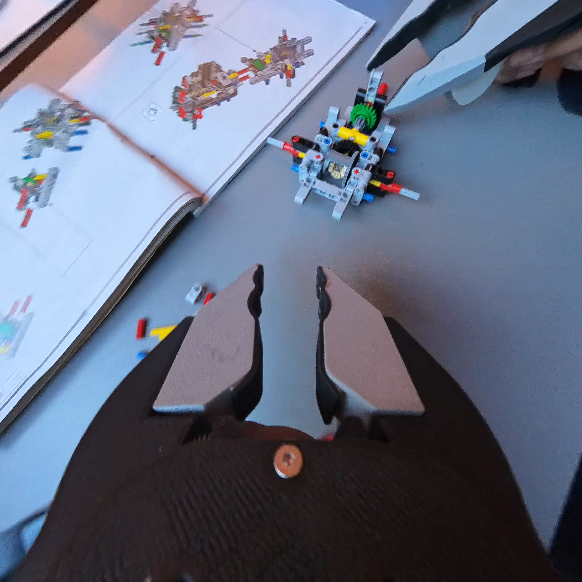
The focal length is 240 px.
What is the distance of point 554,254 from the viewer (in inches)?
7.83

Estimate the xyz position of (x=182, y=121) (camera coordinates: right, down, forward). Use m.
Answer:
(-0.099, -0.156, 0.224)

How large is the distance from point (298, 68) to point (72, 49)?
0.231m

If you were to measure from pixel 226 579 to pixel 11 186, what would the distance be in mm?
311

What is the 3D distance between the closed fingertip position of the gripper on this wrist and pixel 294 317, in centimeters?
5.3

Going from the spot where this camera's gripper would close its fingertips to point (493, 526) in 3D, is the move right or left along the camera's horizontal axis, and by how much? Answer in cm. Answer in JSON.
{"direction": "right", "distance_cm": 3.6}

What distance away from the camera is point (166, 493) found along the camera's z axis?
4.5 centimetres

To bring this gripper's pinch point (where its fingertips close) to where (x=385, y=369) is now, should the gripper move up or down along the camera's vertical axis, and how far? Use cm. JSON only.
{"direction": "down", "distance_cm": 3.8}

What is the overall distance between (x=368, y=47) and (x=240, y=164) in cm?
18.5

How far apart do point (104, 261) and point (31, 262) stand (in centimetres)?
6.3

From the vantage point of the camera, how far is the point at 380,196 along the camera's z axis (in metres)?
0.209

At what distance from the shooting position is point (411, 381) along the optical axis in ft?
0.229

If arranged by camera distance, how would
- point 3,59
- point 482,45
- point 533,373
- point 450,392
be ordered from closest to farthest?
1. point 450,392
2. point 482,45
3. point 533,373
4. point 3,59

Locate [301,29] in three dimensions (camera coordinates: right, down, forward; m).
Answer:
(0.011, -0.265, 0.247)

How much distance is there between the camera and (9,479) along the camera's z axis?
16.9cm

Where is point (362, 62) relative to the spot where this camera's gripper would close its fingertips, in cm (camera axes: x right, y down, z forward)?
(7.1, -21.2, 9.0)

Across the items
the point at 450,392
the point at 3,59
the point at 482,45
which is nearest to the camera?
the point at 450,392

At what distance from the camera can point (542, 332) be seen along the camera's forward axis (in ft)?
0.611

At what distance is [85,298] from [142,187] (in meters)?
0.096

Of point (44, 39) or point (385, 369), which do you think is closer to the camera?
point (385, 369)

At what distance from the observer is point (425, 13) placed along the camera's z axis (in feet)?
0.567

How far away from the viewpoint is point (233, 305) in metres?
0.100

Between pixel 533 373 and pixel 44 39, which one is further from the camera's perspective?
pixel 44 39

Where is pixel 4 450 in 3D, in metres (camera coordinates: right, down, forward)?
(-0.203, 0.112, 0.172)

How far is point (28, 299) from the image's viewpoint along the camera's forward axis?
187 millimetres

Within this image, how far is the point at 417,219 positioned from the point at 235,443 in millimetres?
216

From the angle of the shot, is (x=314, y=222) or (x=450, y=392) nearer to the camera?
(x=450, y=392)
